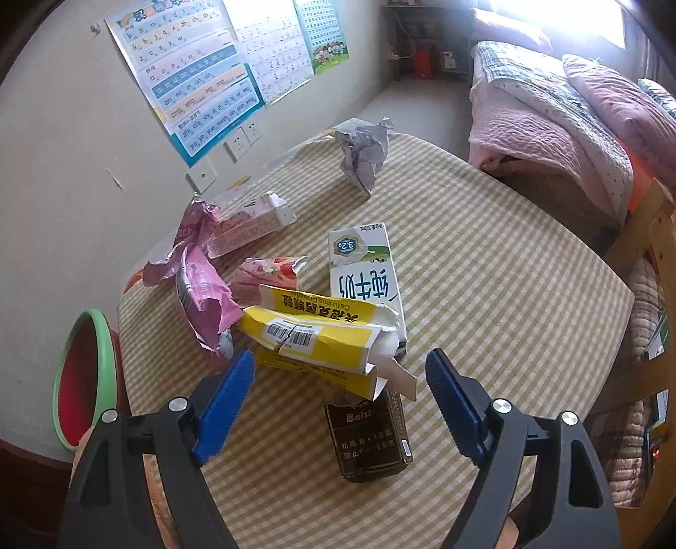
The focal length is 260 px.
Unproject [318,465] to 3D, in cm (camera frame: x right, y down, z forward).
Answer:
(-1.5, 14.6, 16.3)

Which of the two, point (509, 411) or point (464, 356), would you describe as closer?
point (509, 411)

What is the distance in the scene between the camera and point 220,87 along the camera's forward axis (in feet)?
2.045

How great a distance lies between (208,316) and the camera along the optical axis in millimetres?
178

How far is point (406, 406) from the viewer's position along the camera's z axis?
0.176 metres

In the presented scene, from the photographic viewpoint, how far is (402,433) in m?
0.151

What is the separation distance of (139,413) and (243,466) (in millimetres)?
158

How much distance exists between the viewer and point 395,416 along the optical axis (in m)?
0.153

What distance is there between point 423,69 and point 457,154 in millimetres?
1288

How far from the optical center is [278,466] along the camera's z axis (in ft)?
0.548

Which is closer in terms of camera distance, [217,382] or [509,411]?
[509,411]

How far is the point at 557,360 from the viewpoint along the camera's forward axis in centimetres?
15.7

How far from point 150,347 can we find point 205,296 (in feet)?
0.523

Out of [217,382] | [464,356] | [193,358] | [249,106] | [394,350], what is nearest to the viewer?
[217,382]

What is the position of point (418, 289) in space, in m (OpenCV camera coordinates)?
(0.072, 0.013, 0.227)

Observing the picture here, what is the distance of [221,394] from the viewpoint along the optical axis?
78 mm

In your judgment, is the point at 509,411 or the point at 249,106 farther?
the point at 249,106

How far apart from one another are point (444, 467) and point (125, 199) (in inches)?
31.15

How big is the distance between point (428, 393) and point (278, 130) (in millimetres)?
1052

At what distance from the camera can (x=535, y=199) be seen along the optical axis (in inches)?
11.23

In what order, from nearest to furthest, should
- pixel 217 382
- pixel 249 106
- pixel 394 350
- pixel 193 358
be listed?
pixel 217 382
pixel 394 350
pixel 193 358
pixel 249 106

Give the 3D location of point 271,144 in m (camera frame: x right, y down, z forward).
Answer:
(-0.261, -0.508, 0.918)

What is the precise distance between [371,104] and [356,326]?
1824mm
